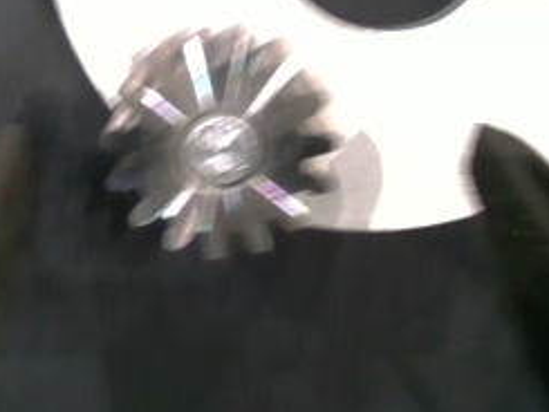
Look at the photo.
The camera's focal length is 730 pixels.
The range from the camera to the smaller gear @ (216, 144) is 128 mm.
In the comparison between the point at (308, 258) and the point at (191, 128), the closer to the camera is the point at (191, 128).
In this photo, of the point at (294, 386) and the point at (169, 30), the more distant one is the point at (294, 386).
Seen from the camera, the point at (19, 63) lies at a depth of 156 mm.
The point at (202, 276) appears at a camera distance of 176 mm.
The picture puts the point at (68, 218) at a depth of 169 mm.
